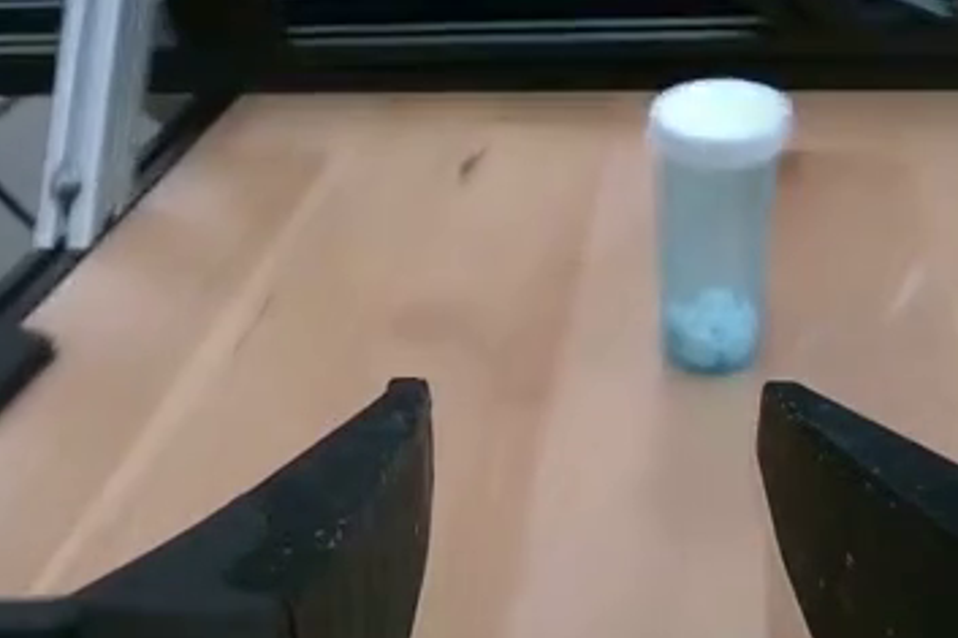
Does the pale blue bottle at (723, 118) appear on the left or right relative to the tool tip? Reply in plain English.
Compared with the jaws, the pale blue bottle at (723, 118) is off to the right.
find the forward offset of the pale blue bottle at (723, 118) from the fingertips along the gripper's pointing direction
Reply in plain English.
Depth-wise, along the approach, the pale blue bottle at (723, 118) lies in front of the fingers by 2.8 inches.
